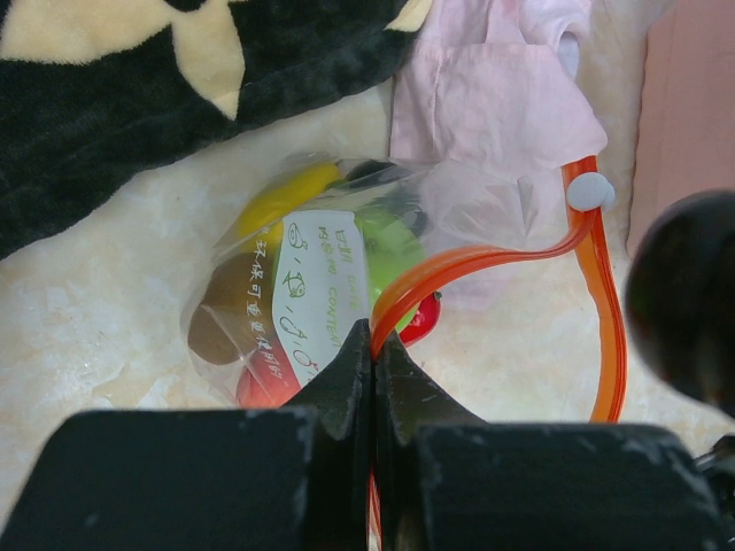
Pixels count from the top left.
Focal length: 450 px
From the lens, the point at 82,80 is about 0.210 meters away.
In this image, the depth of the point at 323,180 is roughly 0.295 meters.
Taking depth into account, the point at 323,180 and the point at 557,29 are 0.218 meters apart.
